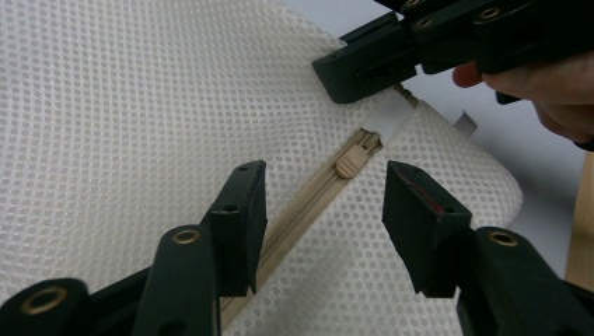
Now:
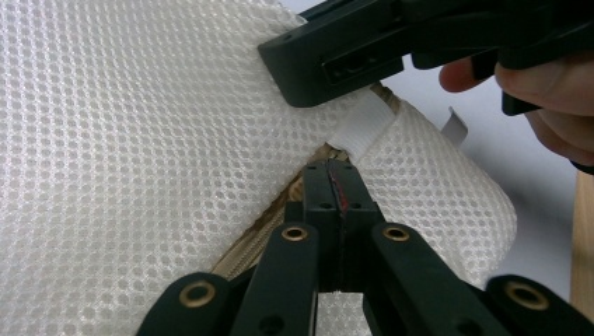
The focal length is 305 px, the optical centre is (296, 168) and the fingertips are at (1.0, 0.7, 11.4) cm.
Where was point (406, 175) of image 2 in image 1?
[426, 152]
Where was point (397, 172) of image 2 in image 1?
[418, 149]
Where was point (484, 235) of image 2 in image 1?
[491, 201]
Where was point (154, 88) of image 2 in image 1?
[231, 92]
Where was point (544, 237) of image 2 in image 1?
[548, 213]
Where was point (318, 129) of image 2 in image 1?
[355, 116]
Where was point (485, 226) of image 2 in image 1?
[492, 194]
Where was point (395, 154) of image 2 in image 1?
[416, 136]
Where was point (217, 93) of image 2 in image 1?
[282, 94]
